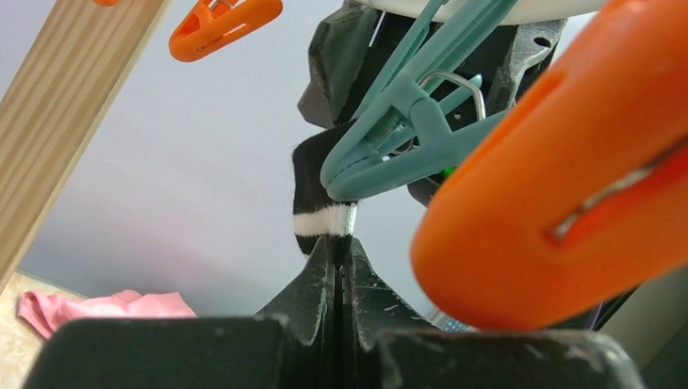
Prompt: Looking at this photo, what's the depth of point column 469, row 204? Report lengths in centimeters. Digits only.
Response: 6.0

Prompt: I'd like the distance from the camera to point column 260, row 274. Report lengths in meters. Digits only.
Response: 0.727

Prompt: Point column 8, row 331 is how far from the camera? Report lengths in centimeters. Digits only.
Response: 44.5

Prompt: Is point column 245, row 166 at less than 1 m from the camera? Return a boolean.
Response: true

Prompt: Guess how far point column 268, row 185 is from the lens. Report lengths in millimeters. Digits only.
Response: 674

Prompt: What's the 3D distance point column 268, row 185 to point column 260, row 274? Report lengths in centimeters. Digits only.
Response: 16.9

